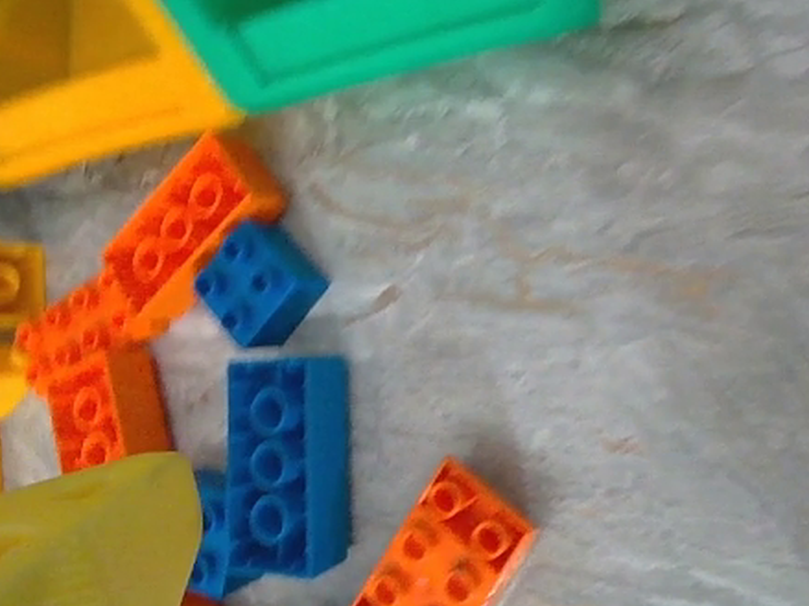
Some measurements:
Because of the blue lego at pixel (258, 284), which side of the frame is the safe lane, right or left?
right

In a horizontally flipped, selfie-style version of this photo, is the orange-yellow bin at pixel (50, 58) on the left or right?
right

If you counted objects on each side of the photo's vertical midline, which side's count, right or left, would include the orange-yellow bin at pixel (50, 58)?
left

